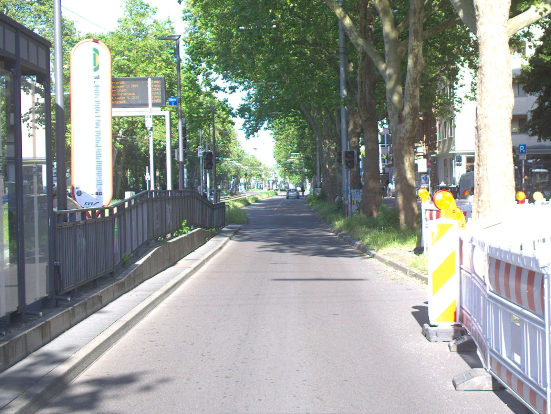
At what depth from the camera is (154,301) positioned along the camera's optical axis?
49.3ft

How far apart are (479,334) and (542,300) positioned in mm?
4047

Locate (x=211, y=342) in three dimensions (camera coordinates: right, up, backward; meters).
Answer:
(-0.64, -1.34, -11.79)

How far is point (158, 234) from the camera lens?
2005cm

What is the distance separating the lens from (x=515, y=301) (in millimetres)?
8069

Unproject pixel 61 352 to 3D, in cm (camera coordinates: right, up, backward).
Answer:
(-187, -126, -1032)

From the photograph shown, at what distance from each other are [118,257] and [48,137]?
13.8 feet

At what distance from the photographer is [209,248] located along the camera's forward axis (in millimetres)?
28075

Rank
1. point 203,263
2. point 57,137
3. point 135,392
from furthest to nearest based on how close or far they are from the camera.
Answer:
point 203,263
point 57,137
point 135,392

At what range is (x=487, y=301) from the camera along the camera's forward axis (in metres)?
10.4

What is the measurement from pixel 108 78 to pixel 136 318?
415cm

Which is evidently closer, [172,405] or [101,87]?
[172,405]

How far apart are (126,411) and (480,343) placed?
3.99 metres

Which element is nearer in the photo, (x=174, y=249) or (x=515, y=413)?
(x=515, y=413)

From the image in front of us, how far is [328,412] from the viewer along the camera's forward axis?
805 centimetres

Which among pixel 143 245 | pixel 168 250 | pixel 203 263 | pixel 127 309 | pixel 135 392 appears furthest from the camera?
pixel 203 263

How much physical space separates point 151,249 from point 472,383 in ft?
36.7

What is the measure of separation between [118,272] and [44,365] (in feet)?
21.8

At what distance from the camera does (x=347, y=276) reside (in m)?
20.5

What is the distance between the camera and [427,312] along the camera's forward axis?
14.6 m

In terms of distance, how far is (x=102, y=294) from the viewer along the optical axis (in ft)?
44.9

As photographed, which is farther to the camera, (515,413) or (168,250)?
(168,250)

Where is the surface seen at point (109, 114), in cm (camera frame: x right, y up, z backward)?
(-223, 123, -1587)
